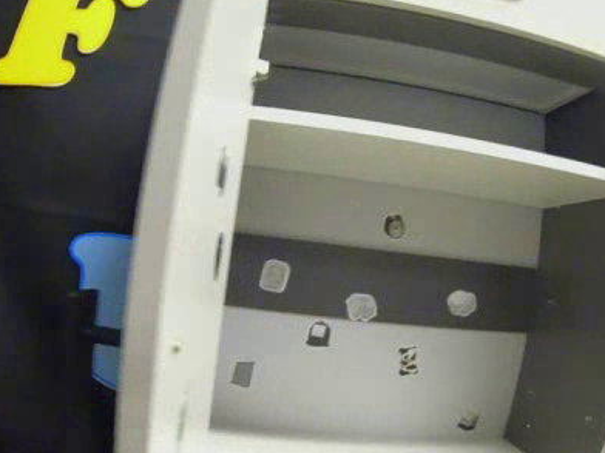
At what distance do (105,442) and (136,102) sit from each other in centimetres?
63.4

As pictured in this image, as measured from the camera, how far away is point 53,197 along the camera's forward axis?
69.3cm

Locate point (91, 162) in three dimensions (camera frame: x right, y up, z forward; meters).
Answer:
(-0.325, 0.117, 0.711)

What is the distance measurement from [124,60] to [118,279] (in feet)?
1.341

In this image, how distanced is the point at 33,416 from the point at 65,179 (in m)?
0.447

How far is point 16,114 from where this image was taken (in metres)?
0.687

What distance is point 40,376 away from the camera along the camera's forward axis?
2.203 ft

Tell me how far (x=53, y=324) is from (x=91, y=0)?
642 millimetres

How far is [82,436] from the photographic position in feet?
2.226

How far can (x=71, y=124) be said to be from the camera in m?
0.709

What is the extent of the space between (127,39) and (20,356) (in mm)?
623

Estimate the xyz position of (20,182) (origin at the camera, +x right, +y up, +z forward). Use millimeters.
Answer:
(-439, 84, 682)

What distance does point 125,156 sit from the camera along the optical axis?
28.50 inches

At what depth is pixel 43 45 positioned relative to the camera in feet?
2.311

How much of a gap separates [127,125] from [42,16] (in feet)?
0.986

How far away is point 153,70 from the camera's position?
29.50 inches

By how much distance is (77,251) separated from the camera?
2.275 feet

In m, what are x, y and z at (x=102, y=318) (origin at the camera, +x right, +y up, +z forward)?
(-0.303, -0.157, 0.693)
